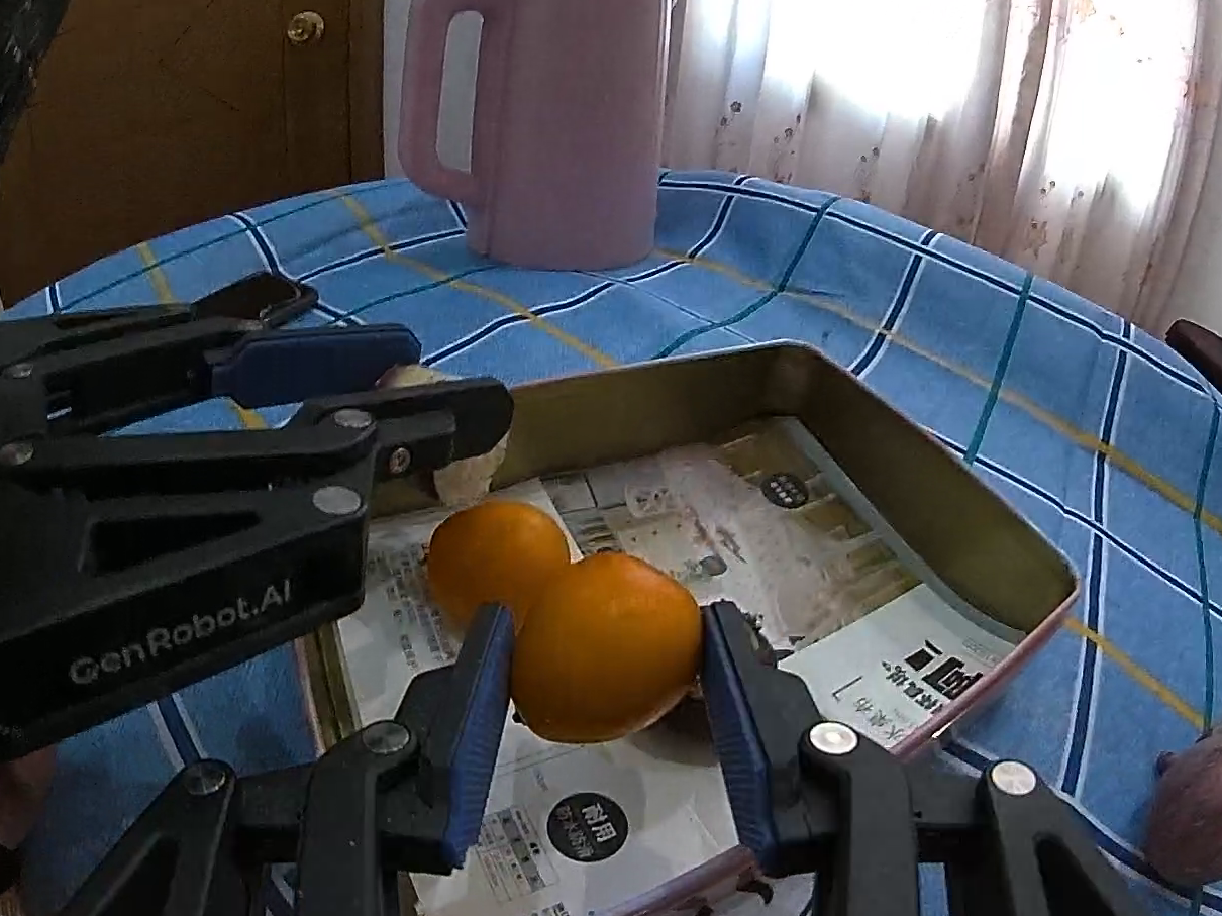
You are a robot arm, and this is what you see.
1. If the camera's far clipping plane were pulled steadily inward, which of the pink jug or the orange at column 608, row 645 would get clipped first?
the pink jug
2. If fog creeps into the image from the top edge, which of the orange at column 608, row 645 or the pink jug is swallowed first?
the pink jug
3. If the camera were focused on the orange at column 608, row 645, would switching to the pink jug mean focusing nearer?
no
